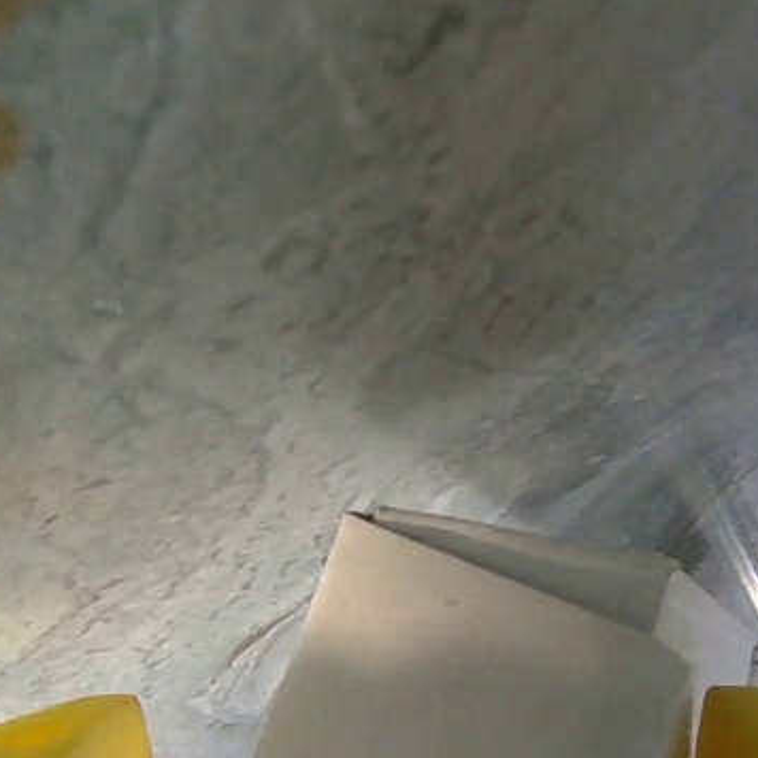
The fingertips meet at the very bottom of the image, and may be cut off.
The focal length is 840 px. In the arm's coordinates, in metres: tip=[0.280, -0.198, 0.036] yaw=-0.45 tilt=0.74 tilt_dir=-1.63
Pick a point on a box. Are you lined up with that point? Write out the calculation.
Box: at (482, 718)
Where the gripper would land if it went straight down: (353, 543)
Error right in the picture: about 0.006 m
Error up in the picture: about 0.013 m, ignoring height (the point only appears below the landing spot because of the viewpoint)
Picture right, in the arm's axes = (cos(yaw), sin(yaw)) = (cos(-0.45), sin(-0.45)) = (0.900, -0.435)
Picture up, in the arm's axes = (-sin(yaw), cos(yaw)) = (0.435, 0.900)
Move = error right * picture right + error up * picture up = 0.006 * (0.900, -0.435) + 0.013 * (0.435, 0.900) = (0.011, 0.009) m
New position = tip + move = (0.280, -0.198) + (0.011, 0.009) = (0.291, -0.189) m
Distance to move = sqrt(0.011^2 + 0.009^2) = 0.014 m
Lined up (within 0.02 m)? 0.014 < 0.02, so yes
